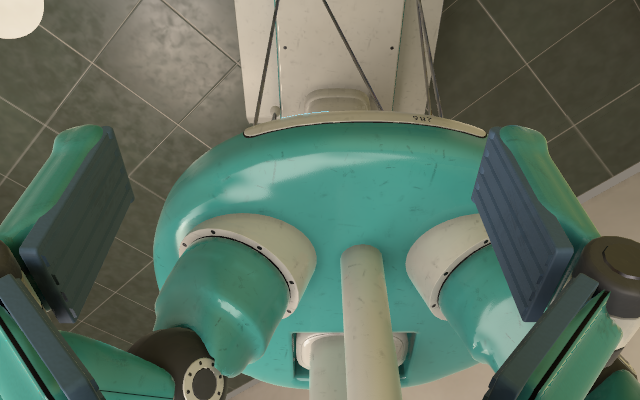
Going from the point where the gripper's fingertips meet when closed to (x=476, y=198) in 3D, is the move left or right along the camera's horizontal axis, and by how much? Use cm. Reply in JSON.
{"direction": "right", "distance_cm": 4.8}

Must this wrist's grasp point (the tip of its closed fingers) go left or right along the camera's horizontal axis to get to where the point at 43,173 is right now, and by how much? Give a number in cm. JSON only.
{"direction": "left", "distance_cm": 5.8}

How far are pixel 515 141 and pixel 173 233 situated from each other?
0.511 meters

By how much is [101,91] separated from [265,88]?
0.547 metres

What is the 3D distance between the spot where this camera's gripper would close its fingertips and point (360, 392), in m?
0.375

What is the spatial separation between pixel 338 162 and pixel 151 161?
1.308m

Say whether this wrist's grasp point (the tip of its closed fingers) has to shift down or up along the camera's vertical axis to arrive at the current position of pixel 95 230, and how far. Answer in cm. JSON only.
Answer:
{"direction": "down", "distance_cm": 1.8}

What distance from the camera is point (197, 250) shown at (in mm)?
535

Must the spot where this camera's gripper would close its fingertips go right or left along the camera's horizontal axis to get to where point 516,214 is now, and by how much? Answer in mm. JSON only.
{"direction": "right", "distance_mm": 49}

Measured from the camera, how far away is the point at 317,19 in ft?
3.767

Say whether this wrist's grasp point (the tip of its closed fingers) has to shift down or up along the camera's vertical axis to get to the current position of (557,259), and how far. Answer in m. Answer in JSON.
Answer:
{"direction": "down", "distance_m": 0.022}

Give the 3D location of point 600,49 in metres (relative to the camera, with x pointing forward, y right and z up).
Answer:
(1.432, 0.809, 0.434)

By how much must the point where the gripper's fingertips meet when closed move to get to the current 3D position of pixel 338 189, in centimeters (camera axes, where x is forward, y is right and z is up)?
(40.3, 2.5, 0.1)

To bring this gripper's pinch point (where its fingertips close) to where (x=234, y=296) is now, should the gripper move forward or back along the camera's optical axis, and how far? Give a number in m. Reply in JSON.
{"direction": "forward", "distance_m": 0.358}

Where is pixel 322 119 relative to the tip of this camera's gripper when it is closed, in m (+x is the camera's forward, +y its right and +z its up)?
(0.406, 0.007, 0.077)

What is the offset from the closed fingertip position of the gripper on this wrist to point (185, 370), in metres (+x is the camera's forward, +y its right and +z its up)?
(0.308, -0.116, -0.163)

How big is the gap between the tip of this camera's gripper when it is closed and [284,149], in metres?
0.390

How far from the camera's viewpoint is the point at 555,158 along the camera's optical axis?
1688mm

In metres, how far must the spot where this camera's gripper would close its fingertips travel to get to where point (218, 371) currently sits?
0.386

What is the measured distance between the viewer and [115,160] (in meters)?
0.128
